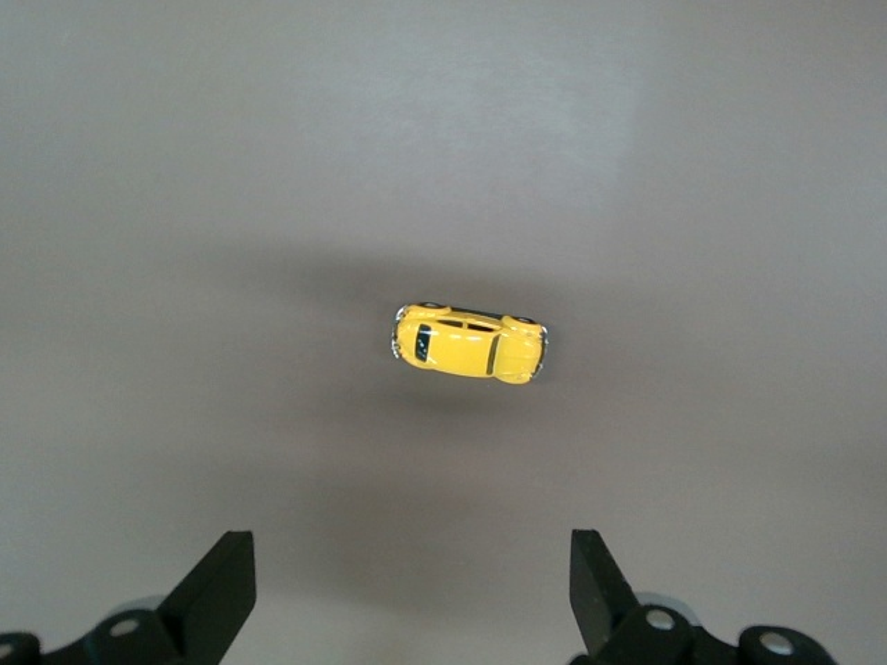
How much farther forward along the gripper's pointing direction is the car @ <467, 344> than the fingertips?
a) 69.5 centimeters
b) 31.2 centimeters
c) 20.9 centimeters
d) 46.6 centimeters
c
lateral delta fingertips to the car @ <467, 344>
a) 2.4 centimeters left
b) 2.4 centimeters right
b
